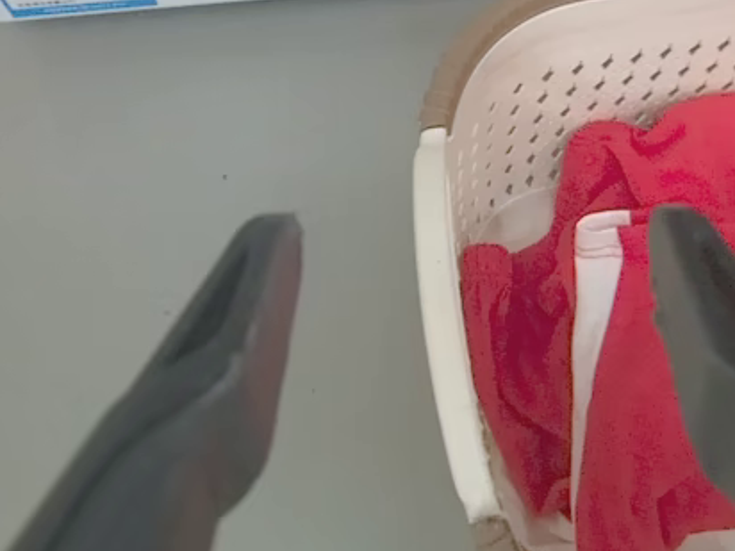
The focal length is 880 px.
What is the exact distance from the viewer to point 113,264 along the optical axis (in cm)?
43.1

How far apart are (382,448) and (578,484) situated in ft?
0.34

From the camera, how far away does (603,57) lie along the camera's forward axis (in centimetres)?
33.6

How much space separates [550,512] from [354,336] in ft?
0.39

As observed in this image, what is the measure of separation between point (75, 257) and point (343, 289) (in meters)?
0.12

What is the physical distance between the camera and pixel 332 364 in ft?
1.37

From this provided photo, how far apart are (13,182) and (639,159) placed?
29.7cm

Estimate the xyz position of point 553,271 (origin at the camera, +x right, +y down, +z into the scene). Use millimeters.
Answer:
(76, -1, 361)

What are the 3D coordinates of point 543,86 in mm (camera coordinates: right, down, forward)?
(69, -74, 338)

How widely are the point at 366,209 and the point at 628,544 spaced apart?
19.1 centimetres

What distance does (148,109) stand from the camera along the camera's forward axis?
0.45 metres

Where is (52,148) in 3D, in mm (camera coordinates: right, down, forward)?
(-154, -63, 448)

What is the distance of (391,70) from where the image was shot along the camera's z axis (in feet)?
1.47

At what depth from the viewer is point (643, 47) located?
33.5cm

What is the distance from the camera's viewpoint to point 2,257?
0.44 meters

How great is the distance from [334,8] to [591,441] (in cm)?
26.3

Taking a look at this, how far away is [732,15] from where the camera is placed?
0.33 meters

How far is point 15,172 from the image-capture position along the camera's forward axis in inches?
17.60
